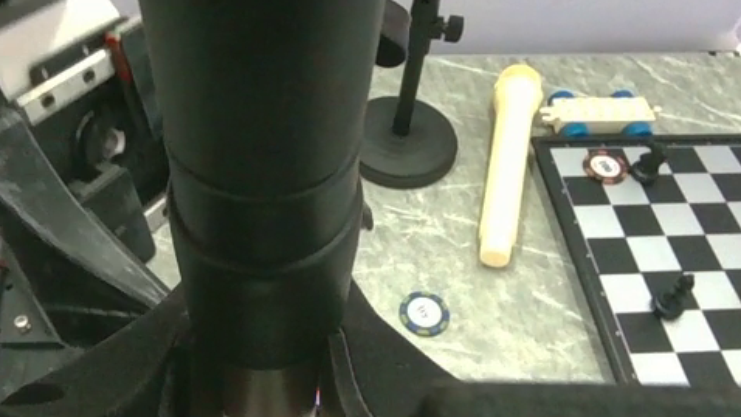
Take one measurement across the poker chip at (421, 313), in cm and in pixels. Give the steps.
Real size ≈ 4.1 cm
Edge pixels: (400, 313), (450, 313)
Apparent size = 450 − 400 = 50 px
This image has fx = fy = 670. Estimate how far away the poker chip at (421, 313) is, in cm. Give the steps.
Depth = focal length × real size / apparent size = 670 × 4.1 / 50 = 54.9 cm
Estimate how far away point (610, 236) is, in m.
0.575
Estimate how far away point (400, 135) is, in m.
0.653
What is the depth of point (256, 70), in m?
0.073
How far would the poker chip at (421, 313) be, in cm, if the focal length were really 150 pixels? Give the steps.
Depth = focal length × real size / apparent size = 150 × 4.1 / 50 = 12.3 cm
